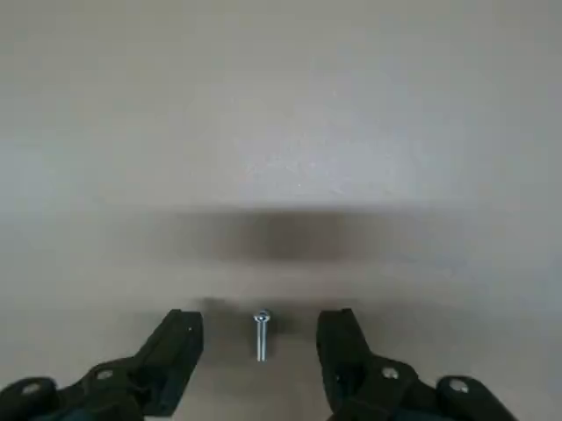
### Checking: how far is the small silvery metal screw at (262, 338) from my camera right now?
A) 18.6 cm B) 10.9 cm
A

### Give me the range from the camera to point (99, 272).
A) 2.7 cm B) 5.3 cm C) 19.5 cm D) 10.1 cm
C

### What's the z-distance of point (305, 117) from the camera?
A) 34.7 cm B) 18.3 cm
B

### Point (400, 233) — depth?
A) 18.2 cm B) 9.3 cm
A

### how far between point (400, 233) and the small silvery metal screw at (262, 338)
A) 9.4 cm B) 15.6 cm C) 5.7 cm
A

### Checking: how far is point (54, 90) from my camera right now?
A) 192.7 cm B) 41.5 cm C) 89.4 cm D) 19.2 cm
D

